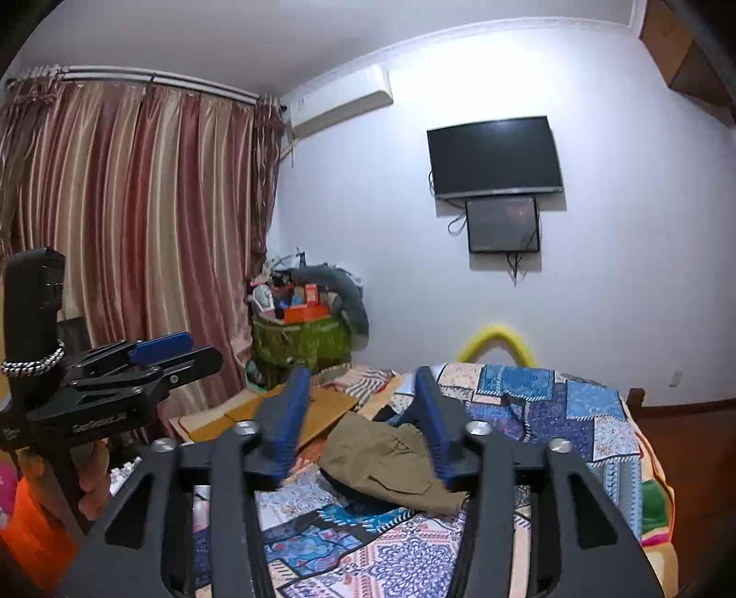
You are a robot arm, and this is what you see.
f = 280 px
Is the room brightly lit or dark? Bright
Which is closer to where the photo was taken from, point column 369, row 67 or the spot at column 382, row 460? the spot at column 382, row 460
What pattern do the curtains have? The curtains have vertical stripes in red and beige tones.
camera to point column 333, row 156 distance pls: 187 cm
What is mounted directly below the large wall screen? A smaller screen
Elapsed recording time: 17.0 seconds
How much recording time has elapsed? 17.0 seconds
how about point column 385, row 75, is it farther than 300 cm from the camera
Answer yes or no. no
